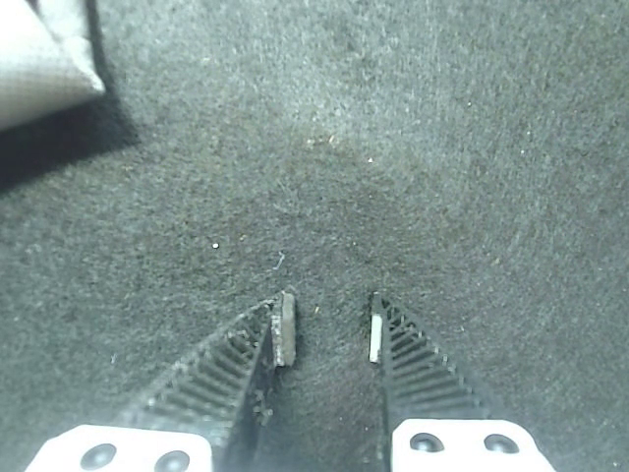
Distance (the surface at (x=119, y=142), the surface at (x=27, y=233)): 3.6cm
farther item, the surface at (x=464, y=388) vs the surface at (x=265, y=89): The surface at (x=265, y=89)
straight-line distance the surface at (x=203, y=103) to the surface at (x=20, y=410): 9.9cm
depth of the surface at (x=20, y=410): 12.3cm
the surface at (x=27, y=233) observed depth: 12.3cm
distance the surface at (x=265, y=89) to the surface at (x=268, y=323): 6.4cm
